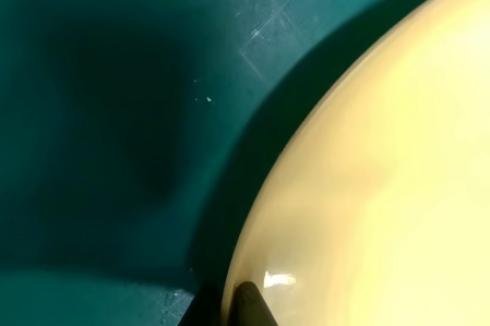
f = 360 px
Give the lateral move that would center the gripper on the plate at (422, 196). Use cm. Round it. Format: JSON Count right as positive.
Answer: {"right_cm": 5}
